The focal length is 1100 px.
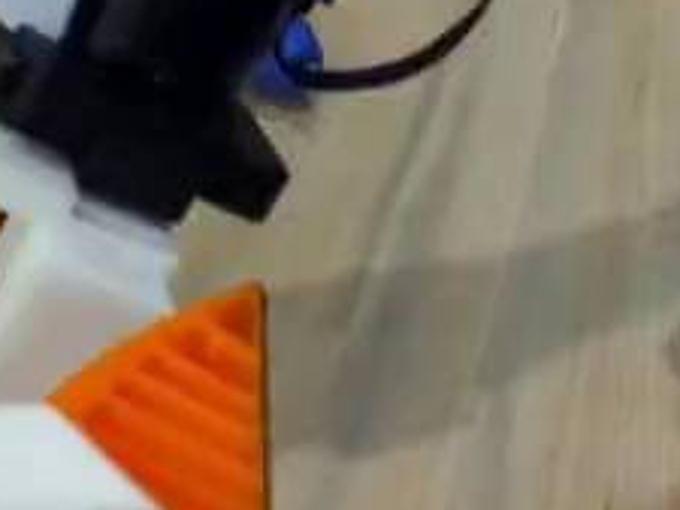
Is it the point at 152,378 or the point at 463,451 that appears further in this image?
the point at 463,451

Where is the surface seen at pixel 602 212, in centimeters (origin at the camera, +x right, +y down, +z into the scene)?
(12.4, -2.0, 53.4)

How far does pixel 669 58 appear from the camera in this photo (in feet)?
2.214

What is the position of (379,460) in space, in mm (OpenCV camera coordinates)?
(14, 73, 391)

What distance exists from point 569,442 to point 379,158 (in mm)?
200

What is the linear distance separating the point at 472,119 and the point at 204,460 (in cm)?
46.9

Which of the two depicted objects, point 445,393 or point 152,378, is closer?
point 152,378

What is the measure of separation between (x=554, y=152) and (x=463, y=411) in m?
0.204

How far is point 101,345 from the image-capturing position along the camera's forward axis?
8.76 inches

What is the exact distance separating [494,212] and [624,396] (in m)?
0.126

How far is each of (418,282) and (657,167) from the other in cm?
16.9

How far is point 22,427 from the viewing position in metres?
0.145

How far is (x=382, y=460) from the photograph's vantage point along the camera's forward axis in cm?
39.1

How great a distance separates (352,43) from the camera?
0.659 m

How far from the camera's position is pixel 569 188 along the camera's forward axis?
0.549 metres

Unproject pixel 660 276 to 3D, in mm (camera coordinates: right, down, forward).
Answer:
(141, 10, 497)

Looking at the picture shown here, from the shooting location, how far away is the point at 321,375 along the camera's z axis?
0.423 m

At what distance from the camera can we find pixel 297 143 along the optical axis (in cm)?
56.0

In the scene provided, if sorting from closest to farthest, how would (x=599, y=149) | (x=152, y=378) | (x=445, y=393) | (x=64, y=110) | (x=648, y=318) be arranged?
(x=152, y=378)
(x=64, y=110)
(x=445, y=393)
(x=648, y=318)
(x=599, y=149)

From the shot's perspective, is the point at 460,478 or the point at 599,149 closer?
the point at 460,478

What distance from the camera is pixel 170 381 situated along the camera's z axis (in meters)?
0.164

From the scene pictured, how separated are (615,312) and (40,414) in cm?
35.9

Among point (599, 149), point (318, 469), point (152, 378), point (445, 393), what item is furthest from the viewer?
point (599, 149)
